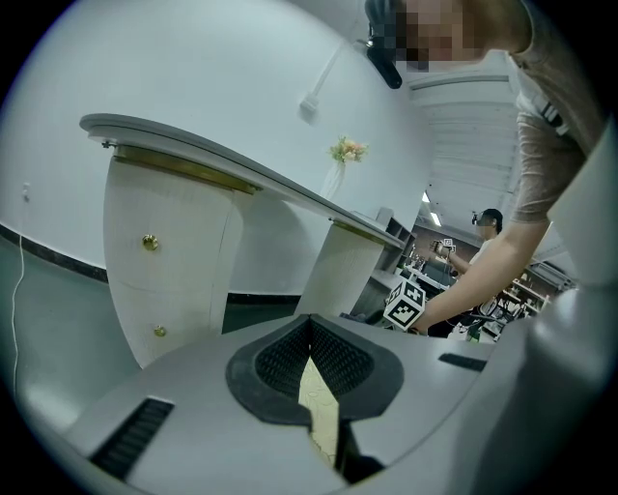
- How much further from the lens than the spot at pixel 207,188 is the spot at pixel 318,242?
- 84.4 cm
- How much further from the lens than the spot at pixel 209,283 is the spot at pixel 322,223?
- 70.9 cm
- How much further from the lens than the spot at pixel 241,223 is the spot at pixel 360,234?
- 22.4 cm
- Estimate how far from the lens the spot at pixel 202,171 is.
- 18.9 cm
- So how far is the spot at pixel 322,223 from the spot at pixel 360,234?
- 46.5 cm
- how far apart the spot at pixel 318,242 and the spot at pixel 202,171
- 90.3 cm
